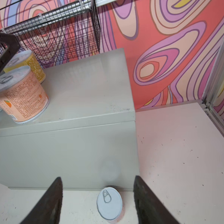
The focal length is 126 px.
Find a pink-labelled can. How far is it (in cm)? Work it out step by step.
Position in the image: (110, 203)
Opposite edges: (97, 208), (123, 202)
Size in pixels = sqrt((123 - 97)^2 + (208 - 202)^2) = 27 px
True size: about 7.5 cm
Depth = focal length * true size / size in pixels = 126 * 7.5 / 27 = 35.0 cm
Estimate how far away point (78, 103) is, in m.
0.212
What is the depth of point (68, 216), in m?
0.414
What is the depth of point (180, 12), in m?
0.398
